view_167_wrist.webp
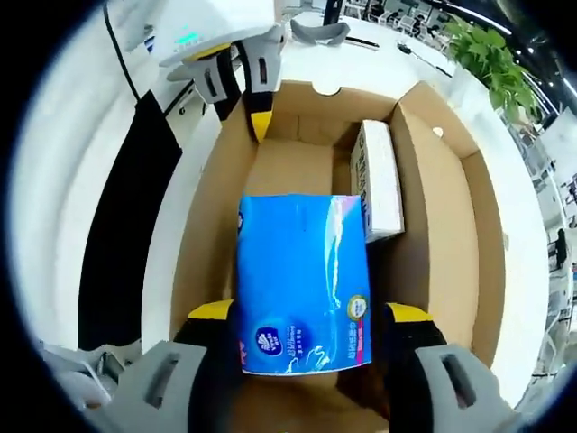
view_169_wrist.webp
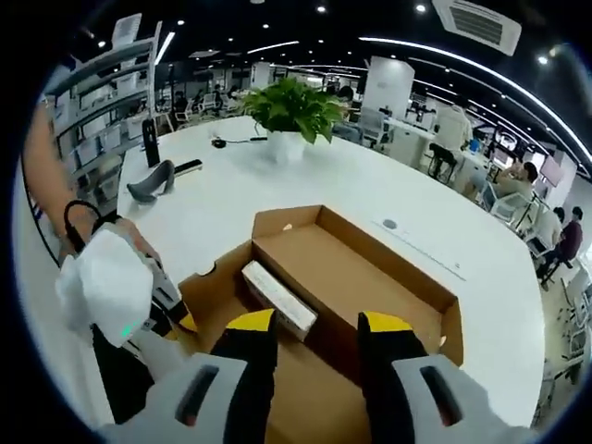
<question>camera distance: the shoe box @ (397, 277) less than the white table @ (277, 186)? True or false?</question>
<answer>True.</answer>
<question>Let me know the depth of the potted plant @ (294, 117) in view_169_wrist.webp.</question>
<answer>About 544 millimetres from the camera.</answer>
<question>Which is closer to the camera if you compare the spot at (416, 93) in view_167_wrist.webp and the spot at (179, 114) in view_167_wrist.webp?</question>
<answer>Going with the spot at (416, 93) in view_167_wrist.webp.</answer>
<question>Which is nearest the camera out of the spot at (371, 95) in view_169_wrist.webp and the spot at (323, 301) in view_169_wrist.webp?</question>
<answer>That's the spot at (323, 301) in view_169_wrist.webp.</answer>
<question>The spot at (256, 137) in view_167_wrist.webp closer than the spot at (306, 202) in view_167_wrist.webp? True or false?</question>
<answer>False.</answer>
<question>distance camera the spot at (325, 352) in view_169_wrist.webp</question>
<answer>About 230 millimetres from the camera.</answer>
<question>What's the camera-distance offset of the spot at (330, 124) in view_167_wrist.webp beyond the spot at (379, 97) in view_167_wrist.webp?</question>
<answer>Estimated 44 millimetres.</answer>
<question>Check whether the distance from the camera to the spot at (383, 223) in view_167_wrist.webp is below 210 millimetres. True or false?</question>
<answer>True.</answer>
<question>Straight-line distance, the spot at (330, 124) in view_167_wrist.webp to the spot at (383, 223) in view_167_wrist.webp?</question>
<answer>Best guess: 129 millimetres.</answer>
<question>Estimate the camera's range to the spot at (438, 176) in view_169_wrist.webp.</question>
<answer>The spot at (438, 176) in view_169_wrist.webp sits about 2299 millimetres away.</answer>
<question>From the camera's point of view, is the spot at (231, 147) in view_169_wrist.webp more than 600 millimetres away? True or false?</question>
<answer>True.</answer>
